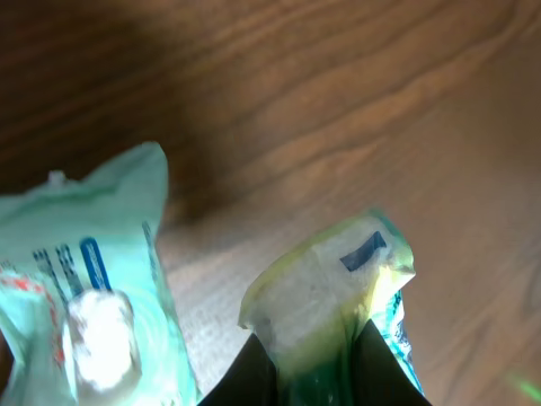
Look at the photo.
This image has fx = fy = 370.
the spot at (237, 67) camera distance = 7 in.
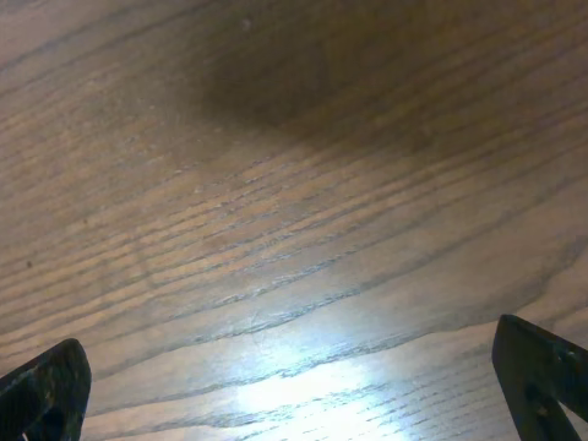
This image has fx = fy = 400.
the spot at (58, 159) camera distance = 7 in.
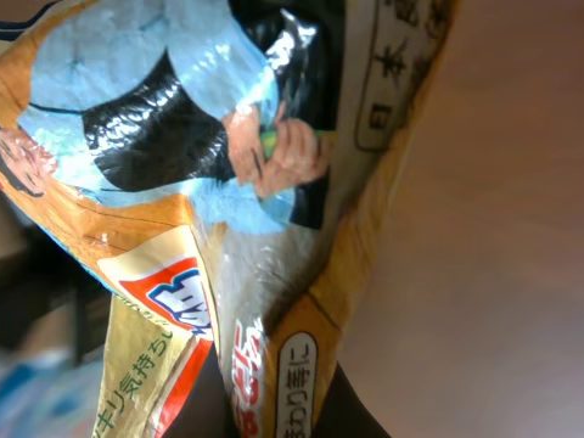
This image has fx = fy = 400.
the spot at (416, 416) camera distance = 14 in.
